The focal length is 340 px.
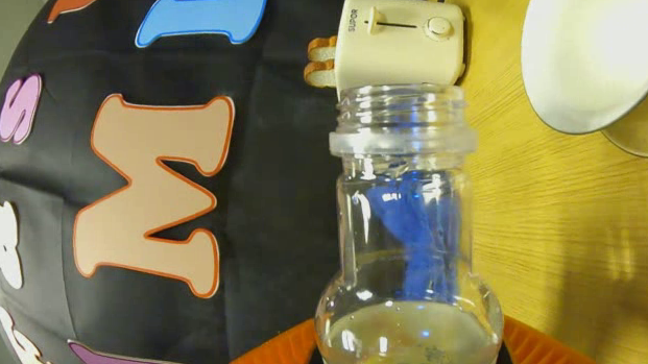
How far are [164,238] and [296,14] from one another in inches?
19.31

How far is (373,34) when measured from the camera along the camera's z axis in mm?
322

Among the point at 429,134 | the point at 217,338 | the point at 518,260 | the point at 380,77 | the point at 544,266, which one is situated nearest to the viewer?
the point at 429,134

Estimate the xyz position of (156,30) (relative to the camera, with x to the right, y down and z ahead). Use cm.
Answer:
(-35.7, -32.4, 54.1)

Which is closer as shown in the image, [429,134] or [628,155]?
[429,134]

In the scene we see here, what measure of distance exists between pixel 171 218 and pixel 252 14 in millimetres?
426

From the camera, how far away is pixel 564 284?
0.16 m

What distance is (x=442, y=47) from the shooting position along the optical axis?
321 millimetres

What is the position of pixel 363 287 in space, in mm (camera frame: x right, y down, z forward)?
(10, 33, 89)

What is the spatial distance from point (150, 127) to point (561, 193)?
566 mm

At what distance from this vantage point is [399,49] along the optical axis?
32.5cm

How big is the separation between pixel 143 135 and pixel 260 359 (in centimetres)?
51.5

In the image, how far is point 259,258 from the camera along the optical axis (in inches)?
19.50

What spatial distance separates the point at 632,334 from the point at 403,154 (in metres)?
0.15

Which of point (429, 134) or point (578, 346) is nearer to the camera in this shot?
point (429, 134)

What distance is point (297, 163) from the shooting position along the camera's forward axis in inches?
20.32

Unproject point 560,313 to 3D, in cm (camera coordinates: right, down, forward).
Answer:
(14.1, 9.7, 15.4)

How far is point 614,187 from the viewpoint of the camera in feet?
0.41

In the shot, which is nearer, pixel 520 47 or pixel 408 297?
pixel 408 297

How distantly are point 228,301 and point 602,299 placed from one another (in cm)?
49.4

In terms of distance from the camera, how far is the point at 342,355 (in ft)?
0.28

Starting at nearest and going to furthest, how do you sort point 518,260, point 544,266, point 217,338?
point 544,266 < point 518,260 < point 217,338

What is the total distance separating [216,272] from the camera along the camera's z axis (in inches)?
19.22
